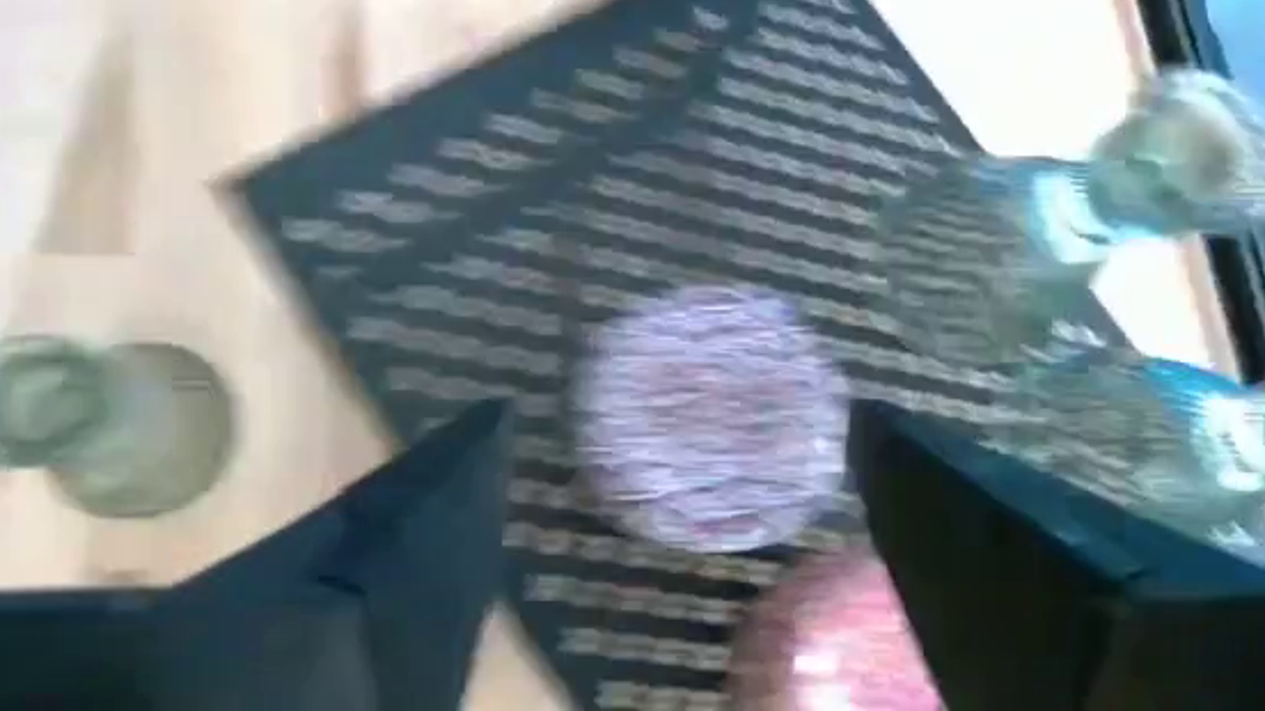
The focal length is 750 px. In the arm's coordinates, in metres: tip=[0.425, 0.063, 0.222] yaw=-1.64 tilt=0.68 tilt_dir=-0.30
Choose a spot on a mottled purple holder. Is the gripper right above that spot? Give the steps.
Mottled purple holder: pixel (709, 402)
Spot straight below the gripper: (630, 463)
Gap right in the image ≈ 0.018 m
Gap up in the image ≈ 0.013 m
Image right, in the arm's axes = (cos(yaw), sin(yaw)) = (cos(-1.64), sin(-1.64)) = (-0.069, -0.998)
Image up, in the arm's axes = (-sin(yaw), cos(yaw)) = (0.998, -0.069)
Move = gap right × image right + gap up × image up = 0.018 × (-0.069, -0.998) + 0.013 × (0.998, -0.069) = (0.012, -0.019) m
Goal = tip + move = (0.425, 0.063) + (0.012, -0.019) = (0.437, 0.044) m
Length of the move = √(0.012² + (-0.019)²) = 0.022 m
Lined up (within 0.02 m)? 0.022 ≥ 0.02, so no
